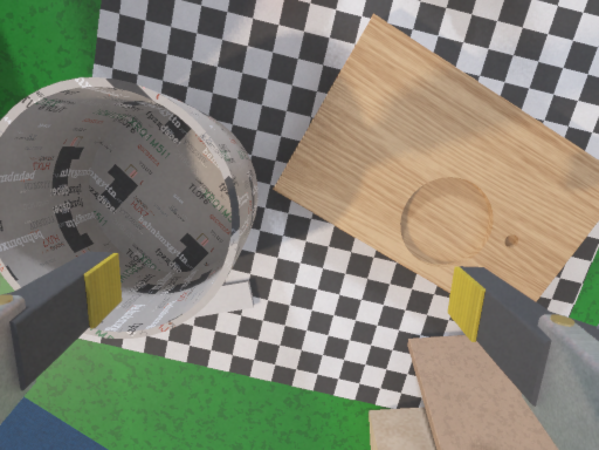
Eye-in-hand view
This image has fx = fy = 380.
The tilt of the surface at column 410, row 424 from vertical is 0 degrees.
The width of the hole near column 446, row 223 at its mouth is 5.0 cm.
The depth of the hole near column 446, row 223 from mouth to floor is 0.5 cm.
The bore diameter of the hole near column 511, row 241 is 0.8 cm.
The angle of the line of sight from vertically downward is 12 degrees.
